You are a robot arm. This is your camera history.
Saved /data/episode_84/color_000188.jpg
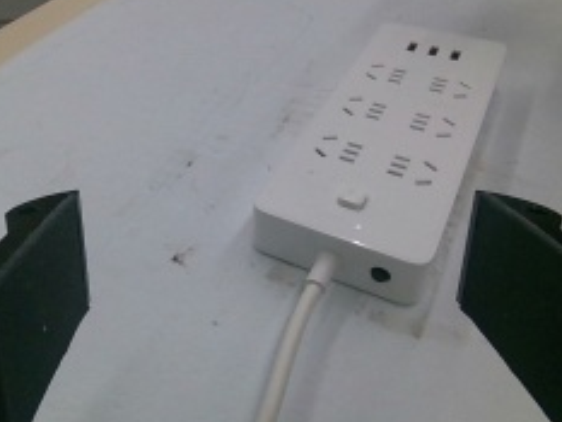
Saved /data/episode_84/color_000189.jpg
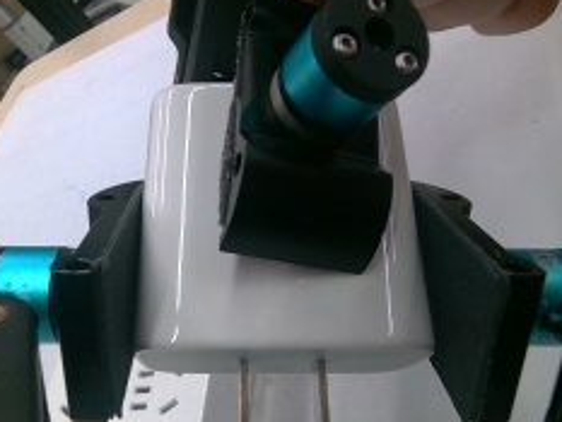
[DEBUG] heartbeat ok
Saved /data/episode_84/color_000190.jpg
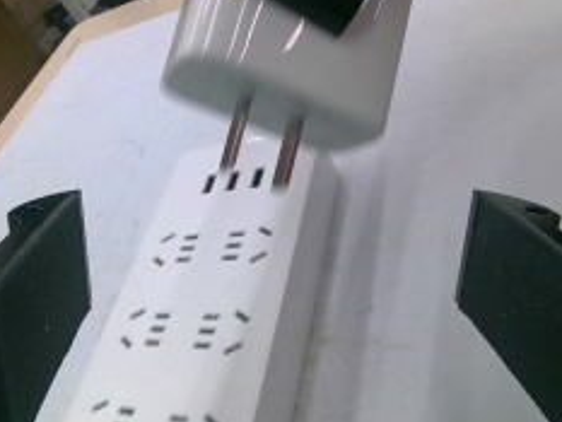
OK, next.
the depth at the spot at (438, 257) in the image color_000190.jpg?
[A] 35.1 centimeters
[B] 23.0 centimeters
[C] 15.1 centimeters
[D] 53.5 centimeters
B
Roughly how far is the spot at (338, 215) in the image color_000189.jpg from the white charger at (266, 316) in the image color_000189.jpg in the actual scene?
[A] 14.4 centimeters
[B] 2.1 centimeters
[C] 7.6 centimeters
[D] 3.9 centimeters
B
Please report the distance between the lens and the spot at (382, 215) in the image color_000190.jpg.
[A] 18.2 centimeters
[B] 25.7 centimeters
B
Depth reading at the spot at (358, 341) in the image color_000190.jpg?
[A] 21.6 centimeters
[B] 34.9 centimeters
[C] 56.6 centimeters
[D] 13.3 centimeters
A
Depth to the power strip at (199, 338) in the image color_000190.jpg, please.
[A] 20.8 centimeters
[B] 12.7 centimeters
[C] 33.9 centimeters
A
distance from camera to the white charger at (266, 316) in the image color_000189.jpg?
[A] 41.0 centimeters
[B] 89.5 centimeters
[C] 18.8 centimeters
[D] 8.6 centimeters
D
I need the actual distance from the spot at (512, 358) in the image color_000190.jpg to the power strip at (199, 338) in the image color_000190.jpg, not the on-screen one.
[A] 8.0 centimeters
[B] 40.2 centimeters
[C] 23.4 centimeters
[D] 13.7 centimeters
D
